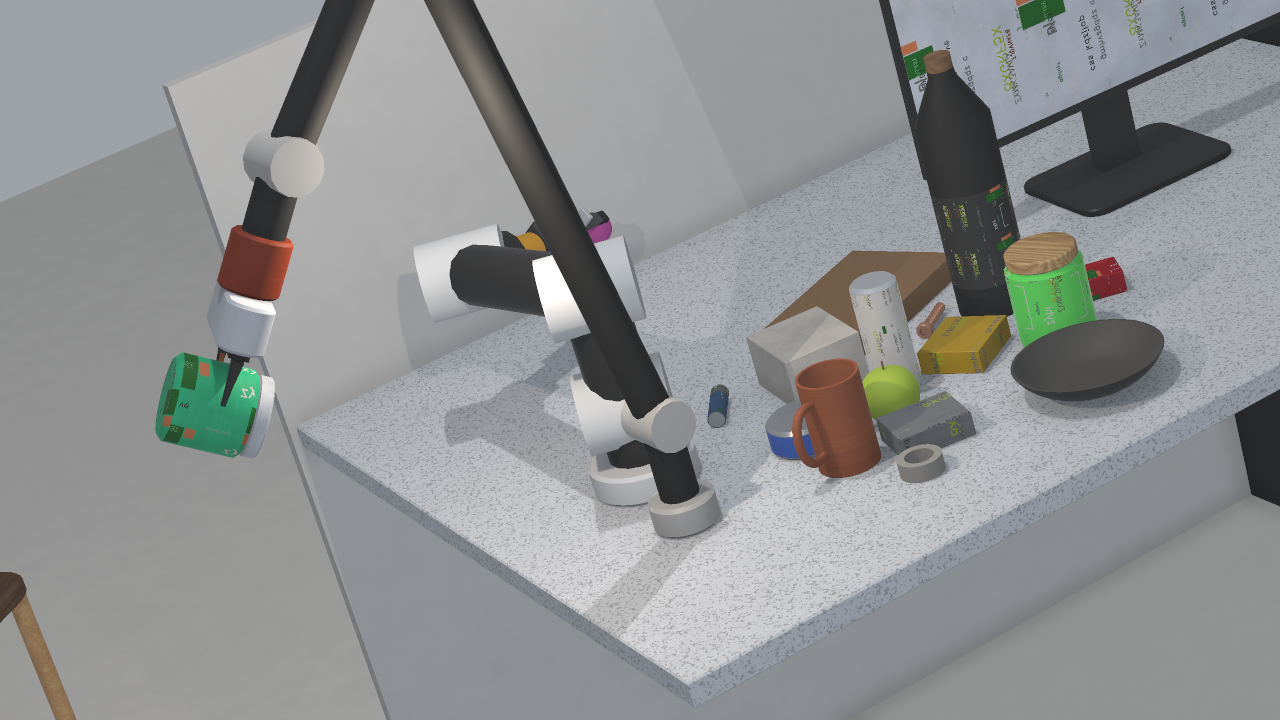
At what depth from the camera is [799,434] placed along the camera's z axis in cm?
313.2

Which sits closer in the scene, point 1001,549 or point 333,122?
point 333,122

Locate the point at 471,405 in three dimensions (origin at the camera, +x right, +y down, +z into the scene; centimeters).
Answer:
(-20.2, 5.5, 360.7)

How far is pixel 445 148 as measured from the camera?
12.145 feet

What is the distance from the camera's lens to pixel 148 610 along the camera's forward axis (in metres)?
5.144

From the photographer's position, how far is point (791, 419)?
3.253 m

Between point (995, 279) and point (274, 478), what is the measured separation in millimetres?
2373

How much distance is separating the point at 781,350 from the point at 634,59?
603mm

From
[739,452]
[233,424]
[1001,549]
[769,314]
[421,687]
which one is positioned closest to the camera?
[233,424]

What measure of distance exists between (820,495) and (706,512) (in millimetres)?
122

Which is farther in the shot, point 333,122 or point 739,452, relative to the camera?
point 333,122

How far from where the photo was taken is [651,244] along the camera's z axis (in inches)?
152.68

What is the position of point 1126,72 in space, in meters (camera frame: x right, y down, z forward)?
(0.594, -0.351, 3.669)

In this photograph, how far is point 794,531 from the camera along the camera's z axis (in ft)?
10.153

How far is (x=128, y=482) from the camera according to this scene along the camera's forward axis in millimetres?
5667

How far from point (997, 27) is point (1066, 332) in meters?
0.470

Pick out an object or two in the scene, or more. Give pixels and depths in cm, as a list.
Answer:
- can (883, 322): 327.3 cm
- box (926, 423): 317.4 cm

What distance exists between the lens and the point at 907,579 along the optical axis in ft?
9.754
